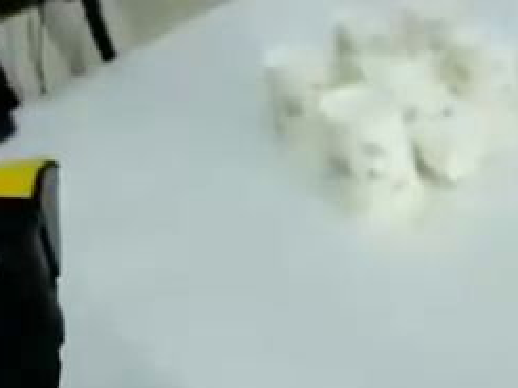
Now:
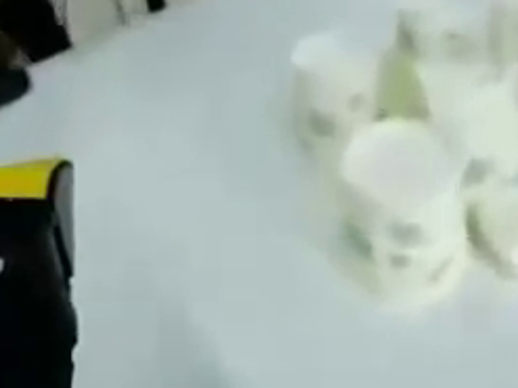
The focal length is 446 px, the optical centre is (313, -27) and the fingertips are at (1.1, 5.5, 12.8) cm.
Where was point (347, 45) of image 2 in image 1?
[304, 49]
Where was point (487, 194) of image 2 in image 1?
[421, 128]
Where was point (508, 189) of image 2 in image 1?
[435, 123]
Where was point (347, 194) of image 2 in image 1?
[326, 130]
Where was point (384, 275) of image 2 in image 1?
[362, 187]
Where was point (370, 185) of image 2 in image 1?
[345, 117]
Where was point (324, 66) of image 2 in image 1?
[291, 64]
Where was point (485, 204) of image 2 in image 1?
[421, 137]
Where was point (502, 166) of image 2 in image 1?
[427, 109]
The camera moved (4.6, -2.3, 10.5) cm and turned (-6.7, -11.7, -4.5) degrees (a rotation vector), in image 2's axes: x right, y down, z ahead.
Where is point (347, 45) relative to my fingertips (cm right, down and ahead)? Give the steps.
Match in image 1: (304, 49)
Lens distortion: small
Without the rotation = (304, 49) rotated by (6.7, 11.7, 4.5) degrees = (392, -1)
Parallax in y = -1 - 45 = -46 px
Pixels from centre = -1 - (-27) = 26 px
Depth = (focal length · move down - pixels from centre · move ahead) / parallax = (446 · (-2.3) - 26 · 10.5) / (-46) = (-1025.8 - 273) / (-46) = -1298.8 / (-46) = 28.2 cm
Right of the camera = (x - centre x) · depth / focal length = (347 - 313) · 28.2 / 446 = 2.1 cm
Down from the camera = (y - centre y) · depth / focal length = (45 - (-27)) · 28.2 / 446 = 4.6 cm
Offset = (right, down, depth) - fingertips = (2.1, 4.6, 28.2) - (1.1, 5.5, 12.8) = (1.0, -0.9, 15.4) cm
If I closed now, would that point be between the fingertips? no
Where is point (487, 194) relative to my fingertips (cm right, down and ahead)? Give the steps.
Match in image 1: (421, 128)
Lens distortion: too large to triangulate
Depth by eye ≈ 18.6 cm
Right of the camera ≈ 8.5 cm
Down from the camera ≈ 10.7 cm
Offset = (right, down, depth) - fingertips = (8.5, 10.7, 18.6) - (1.1, 5.5, 12.8) = (7.4, 5.2, 5.8) cm
If I closed now, would that point be between the fingertips? no
